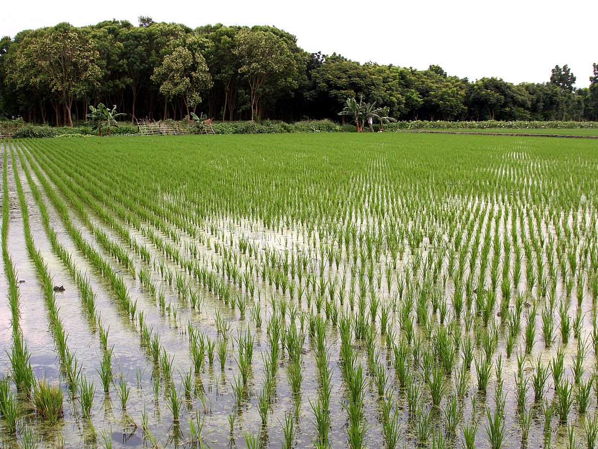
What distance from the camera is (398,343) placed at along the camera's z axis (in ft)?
11.7

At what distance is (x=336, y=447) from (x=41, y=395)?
1.47 metres

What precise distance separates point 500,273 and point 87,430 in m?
3.92

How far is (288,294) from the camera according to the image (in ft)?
15.2

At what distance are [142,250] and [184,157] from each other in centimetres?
1222

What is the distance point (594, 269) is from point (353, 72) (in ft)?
147

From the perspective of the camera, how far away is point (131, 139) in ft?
95.5

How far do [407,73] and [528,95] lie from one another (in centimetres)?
1394

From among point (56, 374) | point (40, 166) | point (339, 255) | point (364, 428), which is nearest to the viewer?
point (364, 428)

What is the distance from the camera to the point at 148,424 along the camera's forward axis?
2641mm

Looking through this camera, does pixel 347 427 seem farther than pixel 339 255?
No

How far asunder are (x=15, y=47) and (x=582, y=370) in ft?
157

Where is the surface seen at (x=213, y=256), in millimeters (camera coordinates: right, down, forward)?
(-920, 344, 5885)

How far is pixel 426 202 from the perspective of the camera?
8762mm

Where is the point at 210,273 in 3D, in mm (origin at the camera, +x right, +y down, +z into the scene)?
(-780, 436, 4834)

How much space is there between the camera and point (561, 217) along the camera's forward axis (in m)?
7.68

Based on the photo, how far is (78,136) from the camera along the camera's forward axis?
33.4 metres

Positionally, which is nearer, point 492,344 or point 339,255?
point 492,344

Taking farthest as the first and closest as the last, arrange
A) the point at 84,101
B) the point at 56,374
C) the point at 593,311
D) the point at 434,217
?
1. the point at 84,101
2. the point at 434,217
3. the point at 593,311
4. the point at 56,374

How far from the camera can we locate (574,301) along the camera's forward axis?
4.32 meters

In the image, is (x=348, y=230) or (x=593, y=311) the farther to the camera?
(x=348, y=230)

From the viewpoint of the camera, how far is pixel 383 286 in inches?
190

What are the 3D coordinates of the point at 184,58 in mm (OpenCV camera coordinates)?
(-8209, -11922, 39171)
